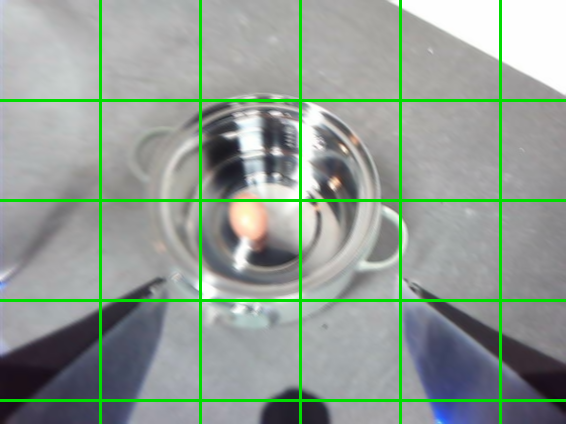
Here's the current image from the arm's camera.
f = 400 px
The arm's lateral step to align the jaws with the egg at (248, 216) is 4.5 cm left.
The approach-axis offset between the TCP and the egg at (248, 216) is 29.4 cm.
